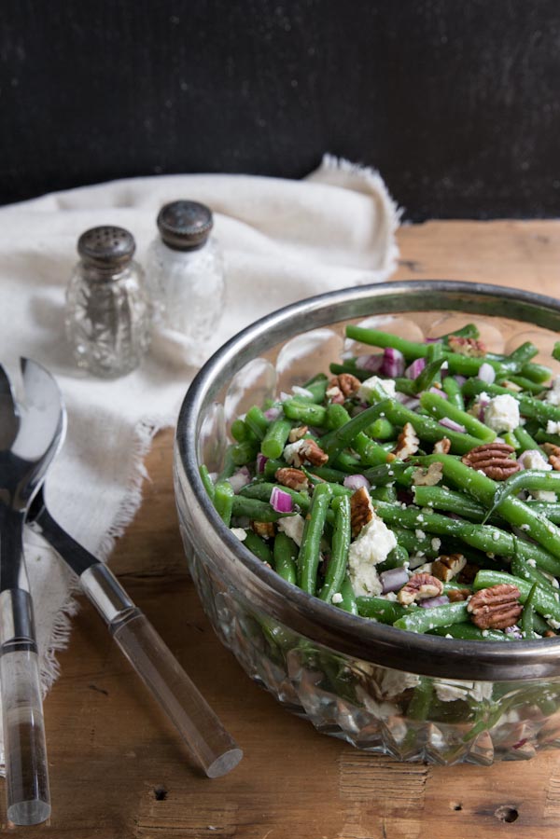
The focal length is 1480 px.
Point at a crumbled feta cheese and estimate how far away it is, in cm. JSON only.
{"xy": [370, 556], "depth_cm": 56.3}
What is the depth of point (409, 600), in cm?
54.9
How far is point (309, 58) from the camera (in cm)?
87.6
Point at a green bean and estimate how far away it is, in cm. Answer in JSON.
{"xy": [313, 539], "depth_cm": 56.7}
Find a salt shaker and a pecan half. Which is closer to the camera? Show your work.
Salt shaker: at (106, 305), depth ~ 78.0 cm
Pecan half: at (492, 460), depth ~ 59.8 cm
Compare the depths: 59.8 < 78.0
Closer to the camera: pecan half
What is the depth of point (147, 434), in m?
0.750
